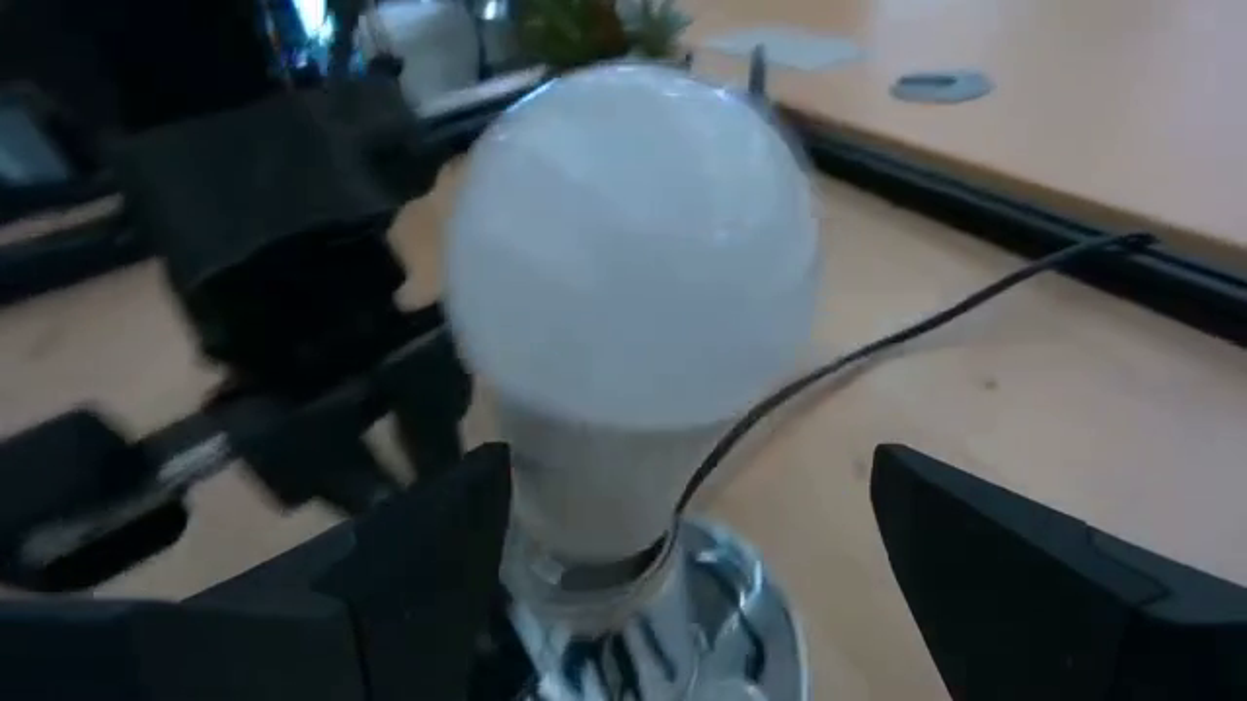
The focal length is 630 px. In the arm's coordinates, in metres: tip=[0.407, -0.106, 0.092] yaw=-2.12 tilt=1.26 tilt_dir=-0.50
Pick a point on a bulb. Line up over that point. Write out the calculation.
Bulb: at (634, 250)
Where the gripper would land: (691, 460)
Offset right in the picture ≈ -0.004 m
Offset up in the picture ≈ 0.005 m
Picture right, in the arm's axes = (cos(yaw), sin(yaw)) = (cos(-2.12), sin(-2.12)) = (-0.522, -0.853)
Picture up, in the arm's axes = (-sin(yaw), cos(yaw)) = (0.853, -0.522)
Move = offset right × picture right + offset up × picture up = -0.004 × (-0.522, -0.853) + 0.005 × (0.853, -0.522) = (0.006, 0.001) m
Goal = tip + move = (0.407, -0.106) + (0.006, 0.001) = (0.413, -0.105) m
Distance to move = √(0.006² + 0.001²) = 0.006 m
Lined up already (within 0.02 m)? 0.006 < 0.02, so yes
